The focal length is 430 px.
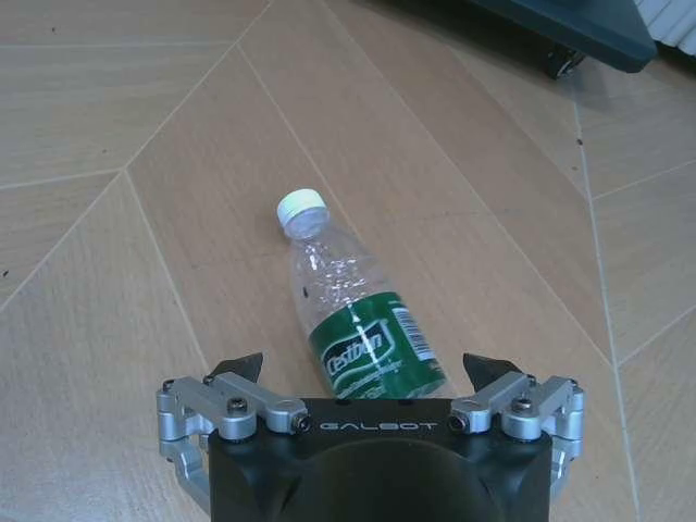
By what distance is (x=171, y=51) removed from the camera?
383 millimetres

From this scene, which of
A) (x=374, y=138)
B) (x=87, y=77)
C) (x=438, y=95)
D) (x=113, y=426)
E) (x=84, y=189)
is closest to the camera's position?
(x=113, y=426)

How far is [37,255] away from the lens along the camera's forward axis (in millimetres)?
251

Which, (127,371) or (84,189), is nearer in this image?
(127,371)

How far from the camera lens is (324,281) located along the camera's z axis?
0.803 ft

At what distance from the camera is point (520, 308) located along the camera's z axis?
1.134 feet

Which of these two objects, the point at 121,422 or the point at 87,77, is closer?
the point at 121,422

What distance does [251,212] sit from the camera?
0.32 m

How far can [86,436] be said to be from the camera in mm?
210

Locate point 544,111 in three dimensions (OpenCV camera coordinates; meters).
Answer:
(0.254, -0.194, 0.539)

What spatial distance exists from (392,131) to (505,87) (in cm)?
22.0

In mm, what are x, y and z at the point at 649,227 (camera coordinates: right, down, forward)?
(338, -40, 469)

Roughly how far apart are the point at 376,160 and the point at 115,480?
0.30 metres

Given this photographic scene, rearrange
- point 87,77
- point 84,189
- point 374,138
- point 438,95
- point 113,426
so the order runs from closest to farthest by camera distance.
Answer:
point 113,426, point 84,189, point 87,77, point 374,138, point 438,95

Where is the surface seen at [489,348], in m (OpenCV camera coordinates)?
(0.108, 0.062, 0.314)

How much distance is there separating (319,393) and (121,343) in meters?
0.12

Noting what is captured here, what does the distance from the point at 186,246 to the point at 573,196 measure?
1.298ft

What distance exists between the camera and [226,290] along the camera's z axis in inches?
10.84

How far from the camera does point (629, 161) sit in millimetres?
537

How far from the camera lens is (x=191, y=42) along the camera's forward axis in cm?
39.8

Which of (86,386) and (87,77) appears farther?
(87,77)

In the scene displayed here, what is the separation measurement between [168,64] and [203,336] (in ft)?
0.85

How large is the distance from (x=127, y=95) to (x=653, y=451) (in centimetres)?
48.3
